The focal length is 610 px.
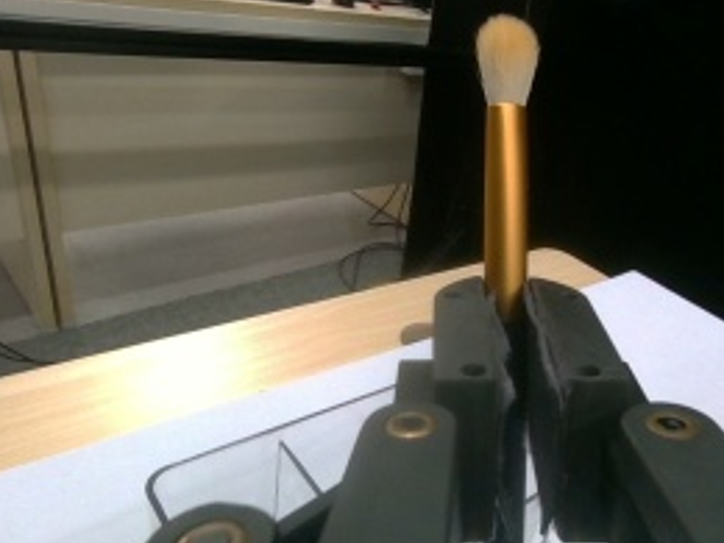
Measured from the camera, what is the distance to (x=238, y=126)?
5.121 ft

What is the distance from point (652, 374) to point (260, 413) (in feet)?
0.93

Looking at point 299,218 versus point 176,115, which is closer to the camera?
point 176,115

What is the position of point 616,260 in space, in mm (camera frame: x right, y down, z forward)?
(612, -28, 1386)

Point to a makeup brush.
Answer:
[505, 168]

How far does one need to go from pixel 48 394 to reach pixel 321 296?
1.43m

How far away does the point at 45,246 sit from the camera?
55.99 inches

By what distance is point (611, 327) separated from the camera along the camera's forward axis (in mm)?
475

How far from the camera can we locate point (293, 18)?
1474mm

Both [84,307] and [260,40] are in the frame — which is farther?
[84,307]

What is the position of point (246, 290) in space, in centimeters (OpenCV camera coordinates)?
(-31.9, 5.7, 177.6)

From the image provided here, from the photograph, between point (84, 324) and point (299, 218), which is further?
point (299, 218)

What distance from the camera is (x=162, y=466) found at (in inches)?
12.28

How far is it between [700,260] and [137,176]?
126.3 cm

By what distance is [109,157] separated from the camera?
4.641ft

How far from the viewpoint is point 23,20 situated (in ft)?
2.80

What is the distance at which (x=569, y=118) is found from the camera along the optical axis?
1455 mm

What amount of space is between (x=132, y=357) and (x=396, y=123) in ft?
5.11
